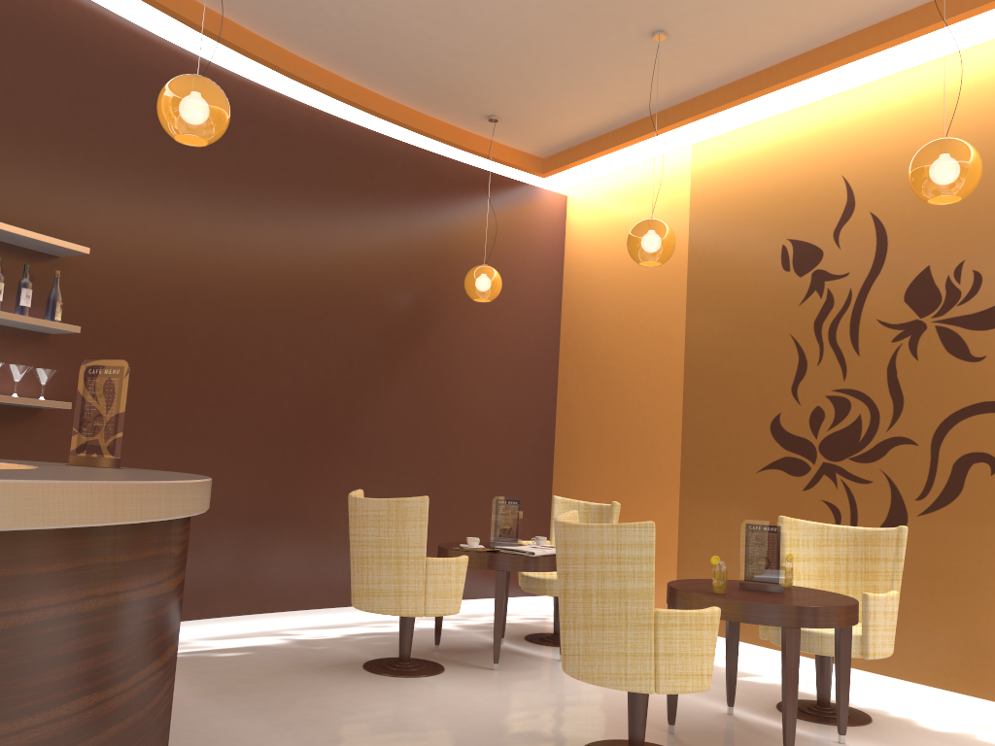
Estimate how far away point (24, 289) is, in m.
4.569
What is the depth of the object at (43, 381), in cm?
471.1
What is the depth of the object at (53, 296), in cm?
476.1
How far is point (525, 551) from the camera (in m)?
5.402
